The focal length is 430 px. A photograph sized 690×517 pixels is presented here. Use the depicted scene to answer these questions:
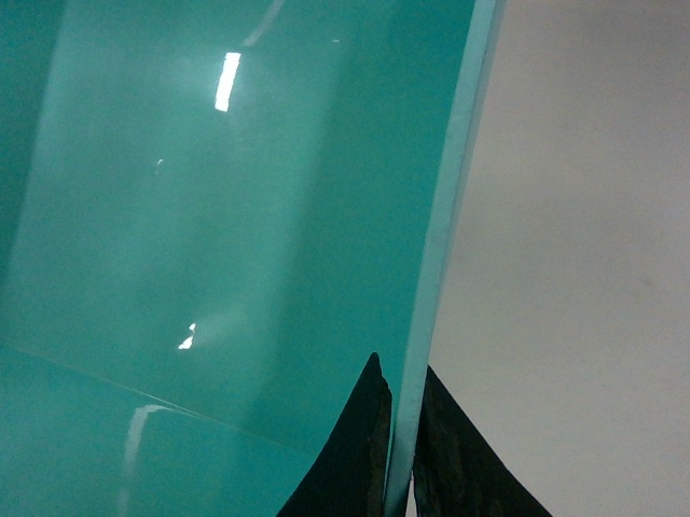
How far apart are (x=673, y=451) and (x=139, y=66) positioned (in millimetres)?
335

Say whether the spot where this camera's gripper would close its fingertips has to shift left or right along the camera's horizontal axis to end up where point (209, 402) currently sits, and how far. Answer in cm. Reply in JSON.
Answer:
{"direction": "left", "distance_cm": 7.5}

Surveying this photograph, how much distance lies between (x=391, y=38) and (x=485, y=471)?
0.586 feet

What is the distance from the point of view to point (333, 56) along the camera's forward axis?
0.195m

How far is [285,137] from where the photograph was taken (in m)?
0.201

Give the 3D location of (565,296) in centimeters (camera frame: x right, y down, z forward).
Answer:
(12.6, 1.7, 26.0)

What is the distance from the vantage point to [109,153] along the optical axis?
218mm

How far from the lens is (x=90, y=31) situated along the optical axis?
21.6 cm

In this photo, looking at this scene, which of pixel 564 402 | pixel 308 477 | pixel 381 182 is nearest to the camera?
pixel 308 477

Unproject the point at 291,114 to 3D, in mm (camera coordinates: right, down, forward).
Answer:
(-29, -71, 201)

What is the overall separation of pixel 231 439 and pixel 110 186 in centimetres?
13.7

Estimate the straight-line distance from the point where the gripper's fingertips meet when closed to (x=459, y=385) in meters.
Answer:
0.164

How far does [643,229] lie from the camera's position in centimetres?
26.7

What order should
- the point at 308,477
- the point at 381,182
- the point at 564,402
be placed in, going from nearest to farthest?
the point at 308,477
the point at 381,182
the point at 564,402

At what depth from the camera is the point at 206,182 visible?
0.675ft

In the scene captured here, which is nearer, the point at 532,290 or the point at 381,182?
the point at 381,182

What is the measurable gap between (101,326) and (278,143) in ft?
0.406

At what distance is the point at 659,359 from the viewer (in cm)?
24.0

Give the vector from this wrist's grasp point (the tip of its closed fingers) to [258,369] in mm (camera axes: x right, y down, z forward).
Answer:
(-52, 23, 93)

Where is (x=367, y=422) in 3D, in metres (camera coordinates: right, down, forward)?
(0.002, 0.027, 0.075)

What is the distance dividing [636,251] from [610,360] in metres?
0.070

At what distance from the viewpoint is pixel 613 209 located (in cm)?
27.2

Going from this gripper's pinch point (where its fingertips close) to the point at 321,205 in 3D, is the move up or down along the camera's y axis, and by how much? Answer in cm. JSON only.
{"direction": "up", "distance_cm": 5.1}

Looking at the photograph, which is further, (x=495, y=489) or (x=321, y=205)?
(x=321, y=205)

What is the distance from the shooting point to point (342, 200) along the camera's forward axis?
192mm

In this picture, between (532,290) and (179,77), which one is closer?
(179,77)

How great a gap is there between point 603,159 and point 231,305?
24.7cm
